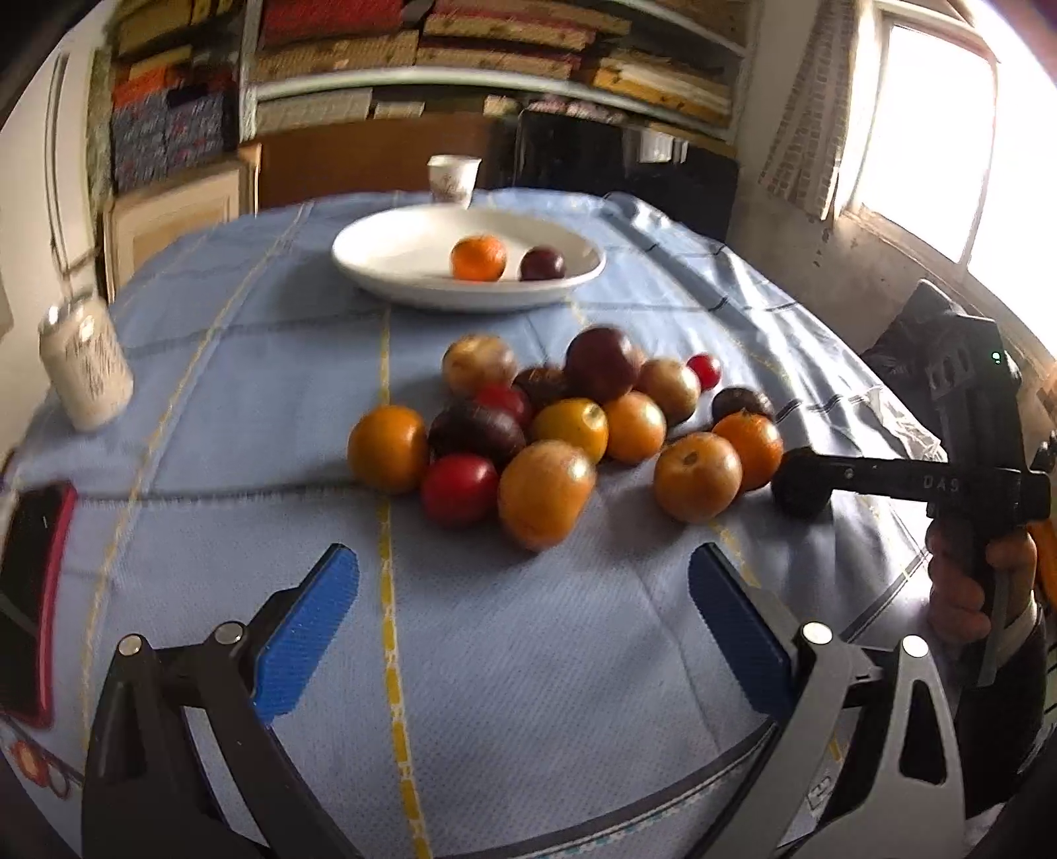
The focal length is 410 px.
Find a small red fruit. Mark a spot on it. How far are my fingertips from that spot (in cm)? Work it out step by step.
Where the fingertips would meet: at (522, 541), depth ≈ 13.1 cm
Small red fruit: at (460, 487), depth ≈ 15.9 cm
Ahead = object depth − fingertip depth = 15.9 − 13.1 = 2.8 cm
Right of the fingertips ≈ -2.4 cm
Down from the fingertips ≈ -1.4 cm
Distance = √(ahead² + right² + down²) = √(2.8² + (-2.4)² + (-1.4)²) = 3.9 cm
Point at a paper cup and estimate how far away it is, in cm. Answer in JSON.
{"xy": [453, 174], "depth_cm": 46.8}
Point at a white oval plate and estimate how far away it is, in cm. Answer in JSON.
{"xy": [398, 252], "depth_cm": 37.5}
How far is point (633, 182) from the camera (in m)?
1.234
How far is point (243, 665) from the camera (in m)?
0.055
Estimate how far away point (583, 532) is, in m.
0.178
